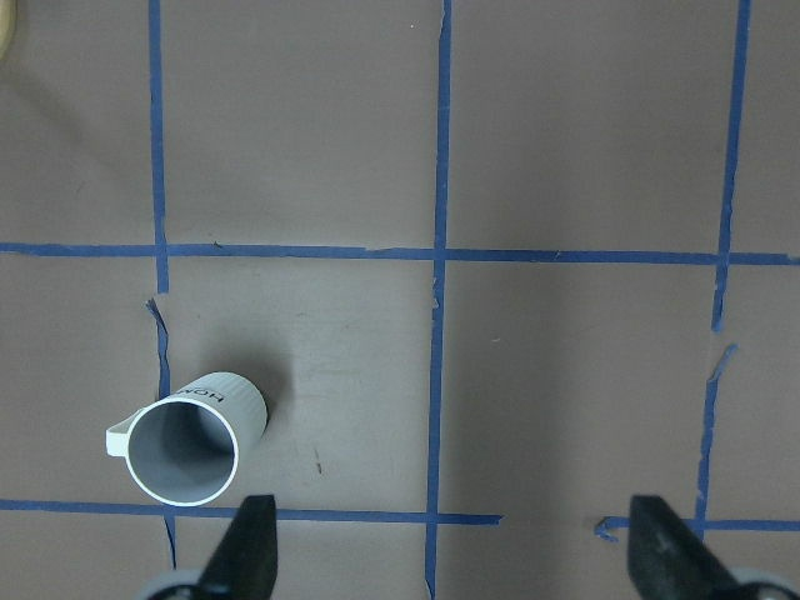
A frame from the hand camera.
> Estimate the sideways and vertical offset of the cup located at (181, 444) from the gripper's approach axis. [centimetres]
It's 20.5 centimeters left and 10.2 centimeters down.
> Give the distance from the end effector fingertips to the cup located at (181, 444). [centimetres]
Looks like 39.8 centimeters.
